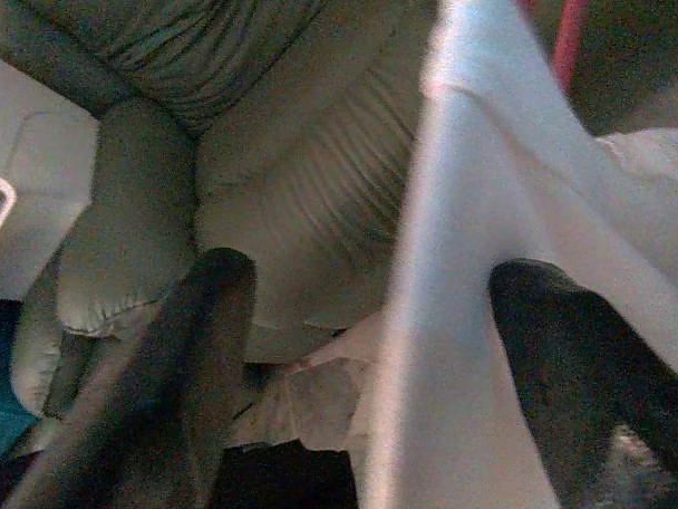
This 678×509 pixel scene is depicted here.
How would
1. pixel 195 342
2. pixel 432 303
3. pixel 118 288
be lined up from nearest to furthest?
pixel 195 342 < pixel 432 303 < pixel 118 288

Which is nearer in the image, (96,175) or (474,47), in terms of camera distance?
(474,47)

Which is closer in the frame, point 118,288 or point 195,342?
point 195,342

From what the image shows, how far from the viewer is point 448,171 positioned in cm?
8.6

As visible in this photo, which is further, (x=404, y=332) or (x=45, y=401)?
(x=45, y=401)

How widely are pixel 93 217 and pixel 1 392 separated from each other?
1.063ft

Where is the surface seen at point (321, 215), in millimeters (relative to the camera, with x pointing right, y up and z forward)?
(-23, 52, 606)

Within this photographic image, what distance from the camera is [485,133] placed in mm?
90

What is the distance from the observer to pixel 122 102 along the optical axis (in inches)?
36.42

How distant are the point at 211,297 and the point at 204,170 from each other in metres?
0.82

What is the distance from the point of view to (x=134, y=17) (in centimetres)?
81.6

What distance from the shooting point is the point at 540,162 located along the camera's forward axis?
0.10 metres

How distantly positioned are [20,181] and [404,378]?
0.75m

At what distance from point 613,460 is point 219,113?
940mm

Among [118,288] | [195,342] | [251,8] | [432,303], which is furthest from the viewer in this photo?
[251,8]

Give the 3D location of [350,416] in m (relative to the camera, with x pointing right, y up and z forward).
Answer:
(0.022, -0.316, 0.876)

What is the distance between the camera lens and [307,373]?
0.96 m

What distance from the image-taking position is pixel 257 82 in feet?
2.87

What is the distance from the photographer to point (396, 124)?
1.853ft

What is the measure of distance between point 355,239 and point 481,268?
0.53m

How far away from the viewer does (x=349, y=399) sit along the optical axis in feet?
2.90

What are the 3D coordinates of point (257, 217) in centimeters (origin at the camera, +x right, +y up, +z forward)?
(-12.0, 5.4, 65.8)

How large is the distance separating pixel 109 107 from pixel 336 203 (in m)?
0.62
